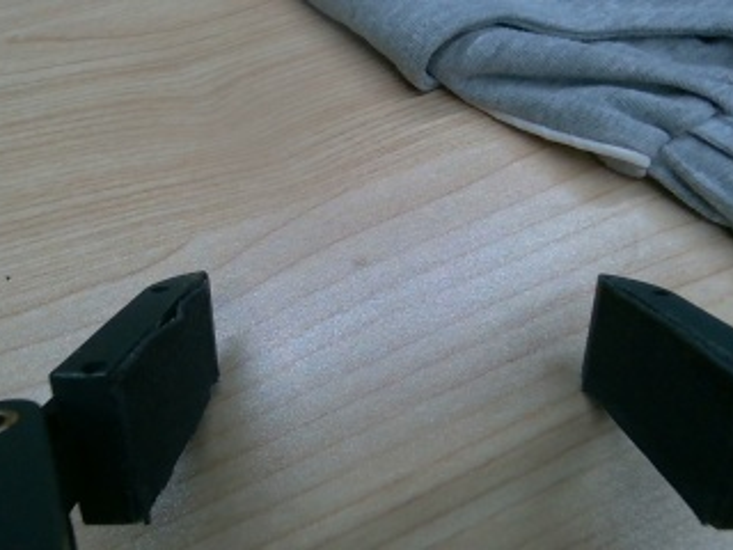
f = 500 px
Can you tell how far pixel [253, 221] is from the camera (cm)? Roughly 12.1 cm.
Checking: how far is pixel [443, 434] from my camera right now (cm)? Looks like 9.8 cm.
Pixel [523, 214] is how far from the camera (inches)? 4.9 in or so.
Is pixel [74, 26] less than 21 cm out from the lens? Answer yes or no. yes
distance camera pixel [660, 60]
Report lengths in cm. Roughly 13.1 cm.
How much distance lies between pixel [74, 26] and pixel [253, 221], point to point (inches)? About 4.0 in.
